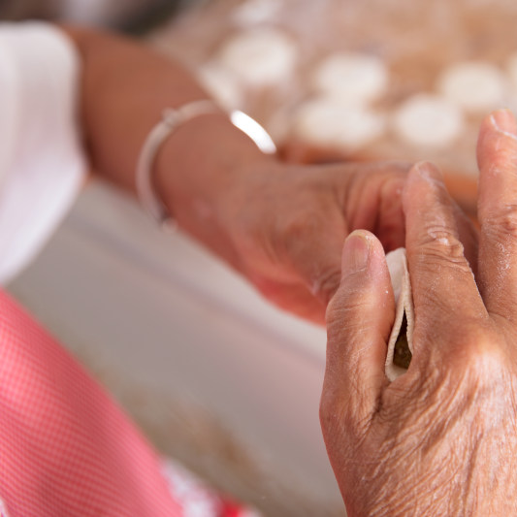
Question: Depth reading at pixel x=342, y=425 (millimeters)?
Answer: 224 millimetres

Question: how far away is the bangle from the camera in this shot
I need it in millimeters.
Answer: 379 millimetres

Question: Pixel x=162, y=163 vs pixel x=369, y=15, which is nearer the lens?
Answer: pixel x=162, y=163

